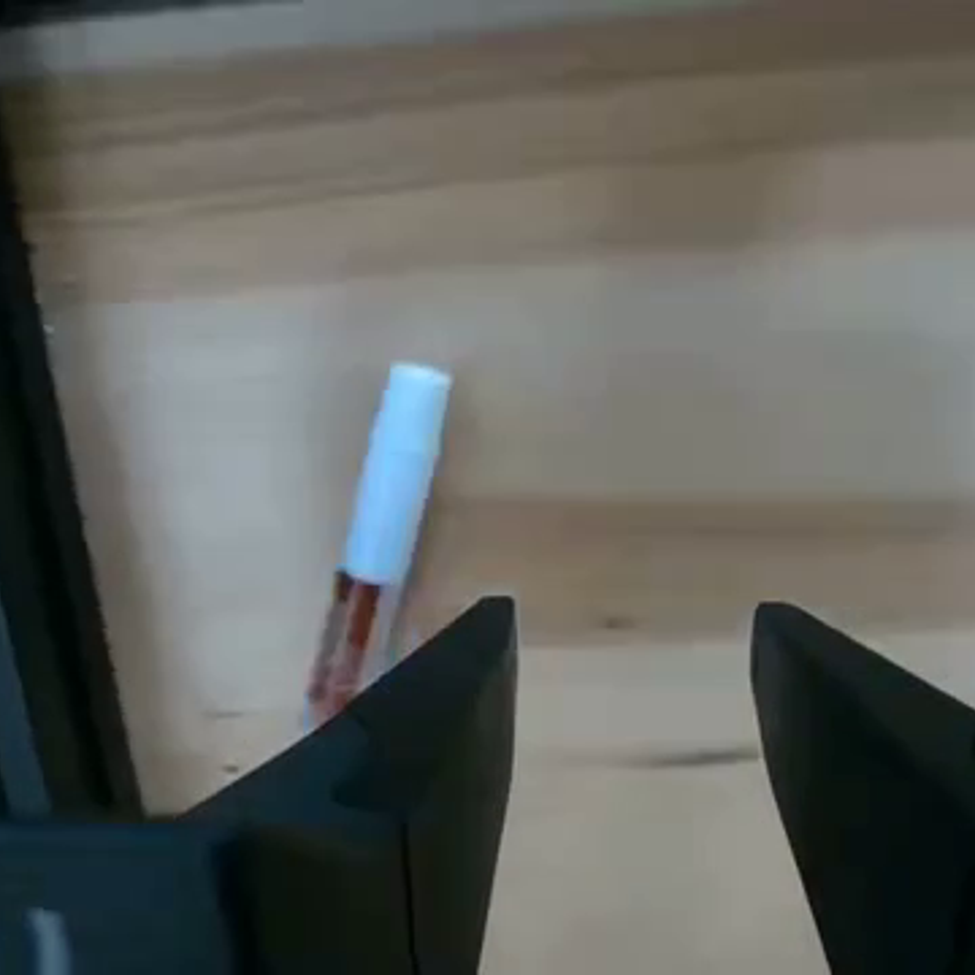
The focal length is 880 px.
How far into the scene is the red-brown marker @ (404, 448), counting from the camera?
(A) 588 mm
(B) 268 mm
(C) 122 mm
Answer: C
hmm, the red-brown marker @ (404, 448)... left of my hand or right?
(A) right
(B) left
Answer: B
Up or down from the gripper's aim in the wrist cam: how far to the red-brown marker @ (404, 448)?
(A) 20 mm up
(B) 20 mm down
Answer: A
